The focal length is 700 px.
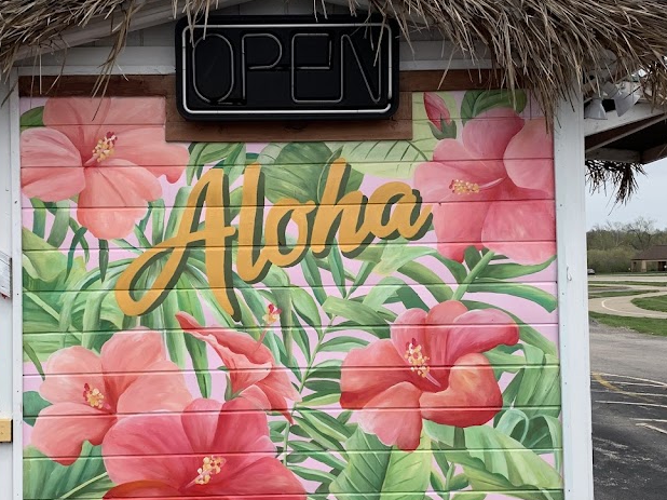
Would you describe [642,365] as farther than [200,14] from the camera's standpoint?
Yes

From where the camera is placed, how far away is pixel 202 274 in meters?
3.70

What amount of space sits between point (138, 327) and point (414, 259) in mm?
1521

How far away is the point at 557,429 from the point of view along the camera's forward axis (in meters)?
3.82

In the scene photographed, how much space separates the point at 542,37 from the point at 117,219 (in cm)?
236

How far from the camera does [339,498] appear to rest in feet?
12.1

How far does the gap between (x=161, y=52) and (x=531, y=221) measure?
2193 millimetres

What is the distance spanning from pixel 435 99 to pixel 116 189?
1794mm

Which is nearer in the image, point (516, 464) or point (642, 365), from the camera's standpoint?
point (516, 464)

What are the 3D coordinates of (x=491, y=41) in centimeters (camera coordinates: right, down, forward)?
(79, -105, 366)

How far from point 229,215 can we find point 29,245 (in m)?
1.08

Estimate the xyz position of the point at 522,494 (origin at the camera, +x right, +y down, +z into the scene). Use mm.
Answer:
(1004, 1301, 3788)

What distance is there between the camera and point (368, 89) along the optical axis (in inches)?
149

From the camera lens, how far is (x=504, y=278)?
12.6ft

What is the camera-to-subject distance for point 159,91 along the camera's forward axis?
12.3 ft

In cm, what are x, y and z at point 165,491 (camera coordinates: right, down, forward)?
(-89, 128, 362)

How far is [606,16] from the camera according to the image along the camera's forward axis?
145 inches

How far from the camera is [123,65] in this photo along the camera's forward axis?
3.74 meters

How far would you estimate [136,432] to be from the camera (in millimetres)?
3624

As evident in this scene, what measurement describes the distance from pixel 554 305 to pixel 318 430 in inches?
56.3
